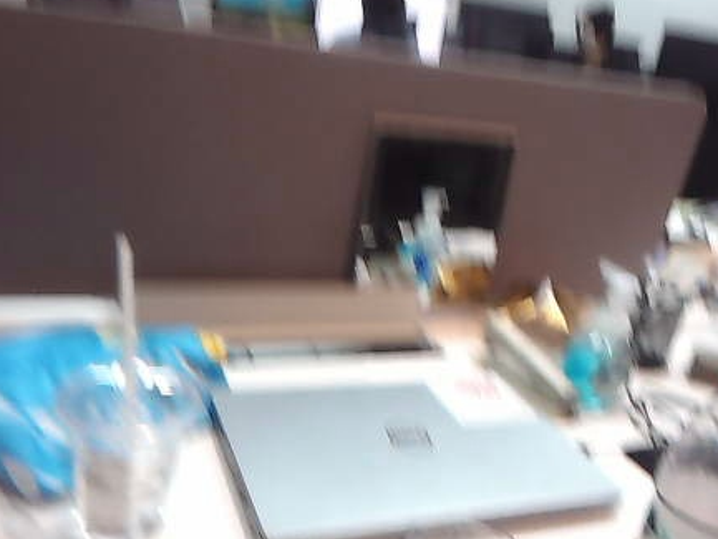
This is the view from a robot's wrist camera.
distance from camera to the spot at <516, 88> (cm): 93.4
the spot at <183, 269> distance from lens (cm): 87.1
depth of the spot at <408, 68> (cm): 87.4
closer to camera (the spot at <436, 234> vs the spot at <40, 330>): spot at <40, 330>
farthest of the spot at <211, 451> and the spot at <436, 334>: spot at <436, 334>
